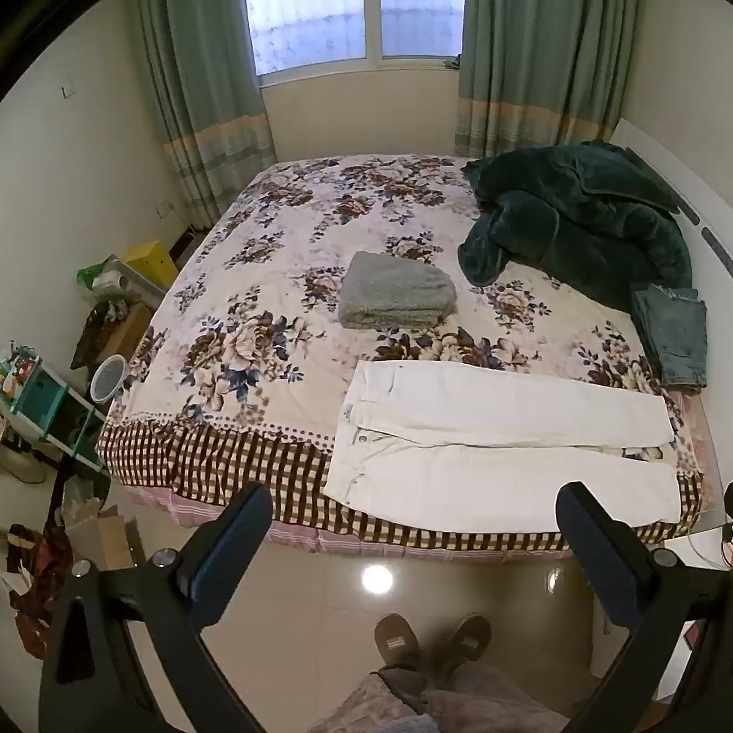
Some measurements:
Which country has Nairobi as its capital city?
Kenya
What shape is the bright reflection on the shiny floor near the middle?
Round
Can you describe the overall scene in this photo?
A bedroom is seen from above the foot of a bed, with some clothes and a rumpled dark blanket lying on the bedding. Curtains hang on both sides of a window at the back, and assorted household items are gathered along the left wall. Two dark gripper arms and a person's feet show at the bottom.
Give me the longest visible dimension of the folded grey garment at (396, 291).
302 mm or so.
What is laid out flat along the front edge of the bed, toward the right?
It is a pair of white trousers.
